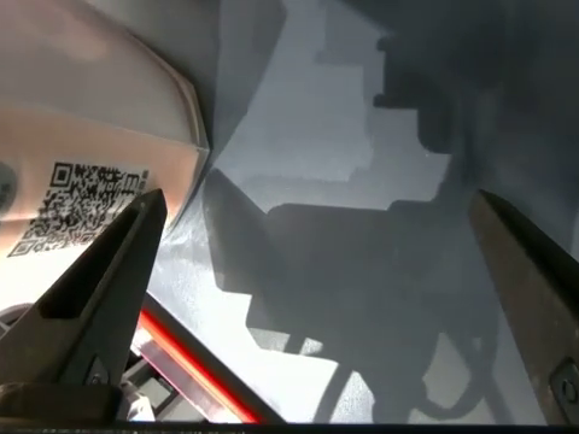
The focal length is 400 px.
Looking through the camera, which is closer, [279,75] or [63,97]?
[63,97]

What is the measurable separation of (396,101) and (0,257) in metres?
0.13

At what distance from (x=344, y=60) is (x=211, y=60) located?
0.05 m

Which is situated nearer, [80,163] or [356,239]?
[80,163]

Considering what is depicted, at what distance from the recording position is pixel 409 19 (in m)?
0.14

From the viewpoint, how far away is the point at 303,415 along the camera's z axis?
6.30 inches

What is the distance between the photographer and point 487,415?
146mm

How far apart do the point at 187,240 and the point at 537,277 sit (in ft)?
0.41

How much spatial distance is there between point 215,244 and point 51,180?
0.276 ft

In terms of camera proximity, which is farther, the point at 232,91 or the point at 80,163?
the point at 232,91

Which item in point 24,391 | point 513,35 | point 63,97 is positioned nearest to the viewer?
point 24,391

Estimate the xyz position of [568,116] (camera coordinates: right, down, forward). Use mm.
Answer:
(95, -34, 135)

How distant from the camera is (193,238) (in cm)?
16.5

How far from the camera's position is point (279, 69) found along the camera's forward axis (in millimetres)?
154

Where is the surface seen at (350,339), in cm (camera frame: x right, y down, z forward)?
(2.4, 4.9, 15.7)

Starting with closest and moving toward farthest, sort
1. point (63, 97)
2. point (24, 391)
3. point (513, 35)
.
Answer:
point (24, 391) → point (63, 97) → point (513, 35)

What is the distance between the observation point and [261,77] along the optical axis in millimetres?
155

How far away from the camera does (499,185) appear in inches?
5.50

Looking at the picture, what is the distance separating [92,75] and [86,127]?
0.01 meters

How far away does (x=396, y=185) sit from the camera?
14.8cm

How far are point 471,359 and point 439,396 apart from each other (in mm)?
19

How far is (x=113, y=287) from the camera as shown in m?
0.09

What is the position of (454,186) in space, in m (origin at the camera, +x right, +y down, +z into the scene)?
(0.060, -0.011, 0.143)
